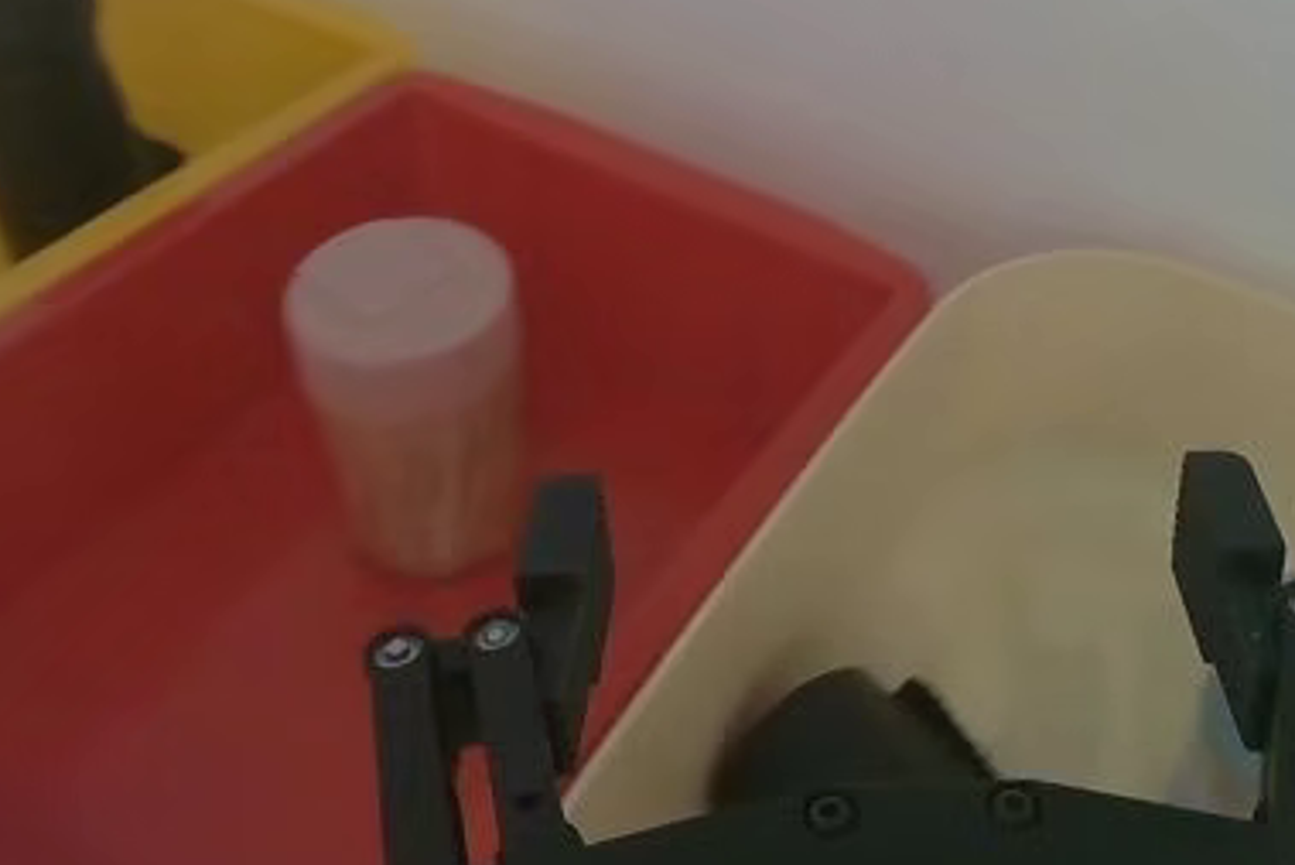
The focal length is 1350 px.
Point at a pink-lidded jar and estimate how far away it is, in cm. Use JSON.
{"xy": [404, 333], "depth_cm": 29.1}
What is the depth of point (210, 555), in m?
0.338
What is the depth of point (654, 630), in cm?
25.3
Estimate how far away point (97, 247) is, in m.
0.323
